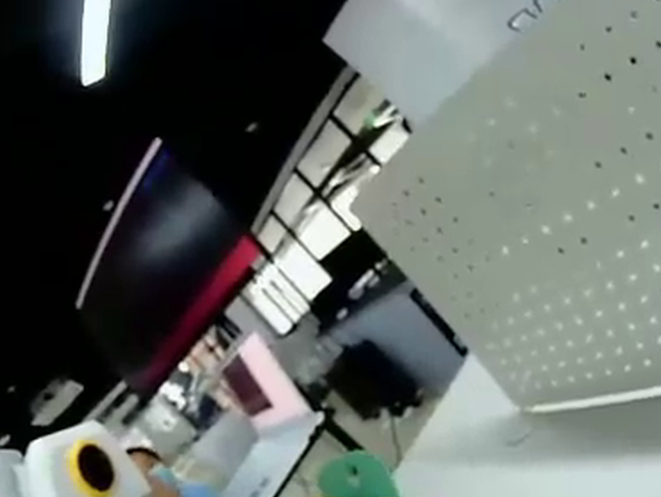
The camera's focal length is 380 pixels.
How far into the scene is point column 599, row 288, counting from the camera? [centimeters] 28.4 centimeters
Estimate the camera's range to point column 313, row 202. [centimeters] 503.3 centimeters
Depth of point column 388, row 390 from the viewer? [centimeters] 256.2 centimeters
